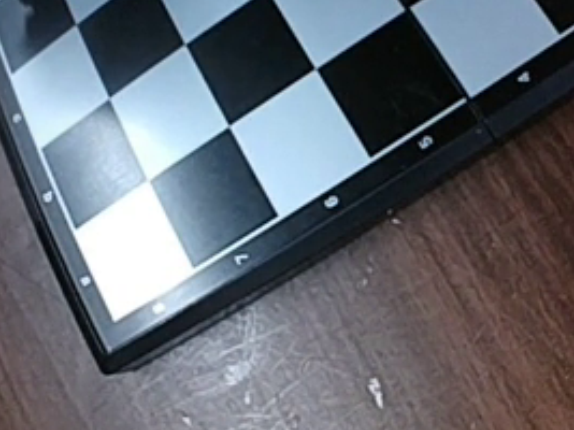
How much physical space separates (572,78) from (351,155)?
67mm

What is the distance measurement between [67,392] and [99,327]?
40 millimetres

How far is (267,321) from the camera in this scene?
9.03 inches

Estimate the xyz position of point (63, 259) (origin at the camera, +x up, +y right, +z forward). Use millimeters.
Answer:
(-16, -74, 235)

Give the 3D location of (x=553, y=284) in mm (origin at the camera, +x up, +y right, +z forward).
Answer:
(-22, 77, 203)

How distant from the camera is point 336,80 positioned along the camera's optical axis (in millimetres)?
210

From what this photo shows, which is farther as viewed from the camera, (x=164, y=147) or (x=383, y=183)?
(x=164, y=147)

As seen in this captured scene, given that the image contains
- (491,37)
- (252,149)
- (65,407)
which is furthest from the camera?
(65,407)

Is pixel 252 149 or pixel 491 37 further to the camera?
pixel 252 149

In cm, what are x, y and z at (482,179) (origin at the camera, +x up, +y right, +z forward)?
(1.0, 5.8, 21.1)

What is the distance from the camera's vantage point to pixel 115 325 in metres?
0.228

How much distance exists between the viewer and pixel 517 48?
19.4 centimetres

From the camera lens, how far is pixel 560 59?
19.0 centimetres

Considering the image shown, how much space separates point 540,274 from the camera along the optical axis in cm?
20.4

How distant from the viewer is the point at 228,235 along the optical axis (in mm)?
218

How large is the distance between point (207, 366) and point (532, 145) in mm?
123

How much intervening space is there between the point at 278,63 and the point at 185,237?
6.0 centimetres

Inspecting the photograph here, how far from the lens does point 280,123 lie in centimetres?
21.4

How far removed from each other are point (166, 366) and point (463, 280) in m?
0.101

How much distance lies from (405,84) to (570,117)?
0.168 feet

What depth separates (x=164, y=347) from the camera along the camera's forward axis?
0.747 feet

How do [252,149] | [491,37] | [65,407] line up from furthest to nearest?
[65,407], [252,149], [491,37]

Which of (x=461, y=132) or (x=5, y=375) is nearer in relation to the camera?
(x=461, y=132)
